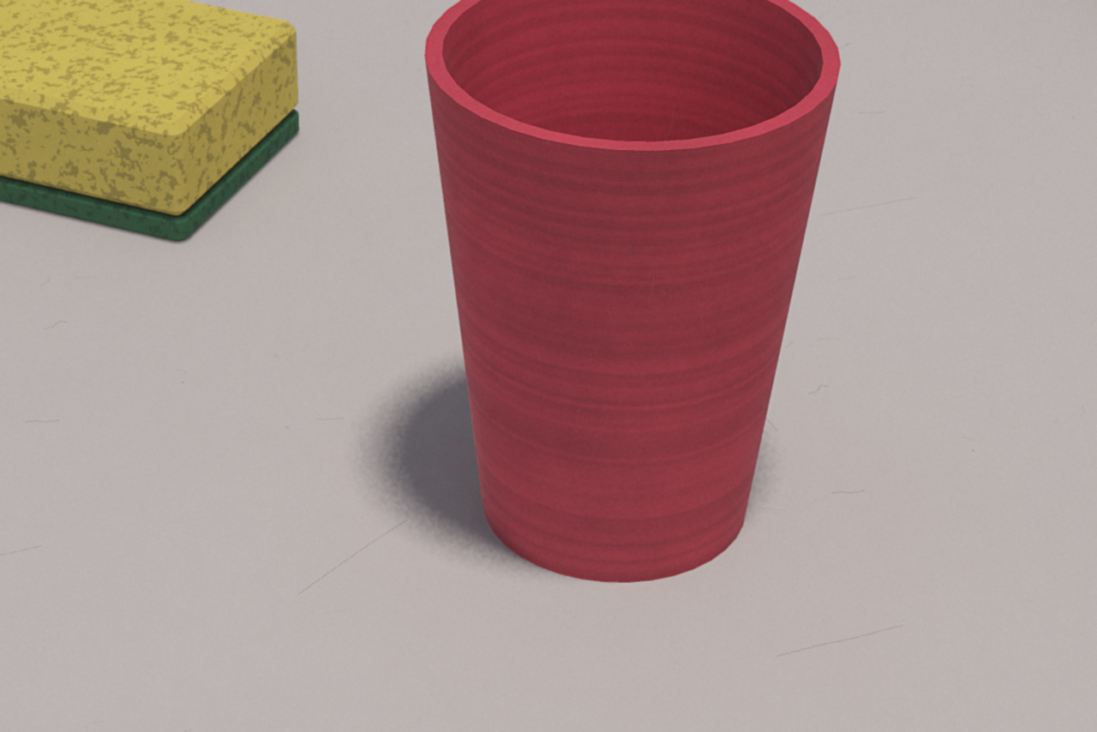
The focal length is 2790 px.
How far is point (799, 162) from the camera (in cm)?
46.5
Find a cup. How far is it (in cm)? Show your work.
Location: (625, 260)
Opposite edges: (455, 291), (792, 291)
Size in the image = 792 - 455 = 337 px
Real size: about 5.9 cm
Distance = focal length * real size / size in the image = 2790 * 5.9 / 337 = 48.8 cm
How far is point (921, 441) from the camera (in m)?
0.548
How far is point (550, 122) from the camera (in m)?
0.514
